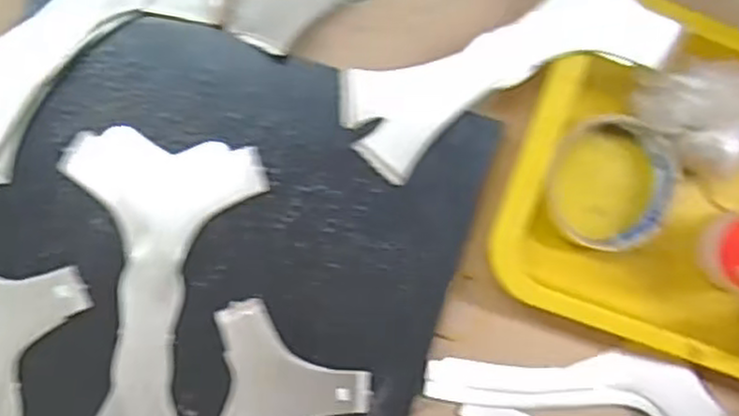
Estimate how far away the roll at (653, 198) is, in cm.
47.0
